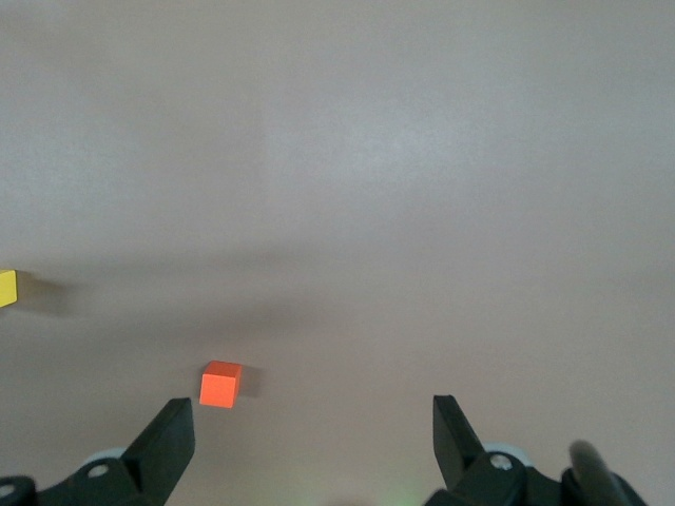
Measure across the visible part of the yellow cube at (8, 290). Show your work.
True span: about 5.1 cm
Opposite edges: (8, 270), (8, 304)
Span in the image = 304 - 270 = 34 px
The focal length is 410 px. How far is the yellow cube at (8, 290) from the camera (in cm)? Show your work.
Distance = focal length * true span / span in the image = 410 * 5.1 / 34 = 61.5 cm
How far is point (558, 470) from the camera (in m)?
0.705
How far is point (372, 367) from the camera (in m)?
0.662
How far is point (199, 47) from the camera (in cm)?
57.8
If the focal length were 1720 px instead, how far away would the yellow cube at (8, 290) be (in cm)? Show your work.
Distance = focal length * true span / span in the image = 1720 * 5.1 / 34 = 258.0 cm
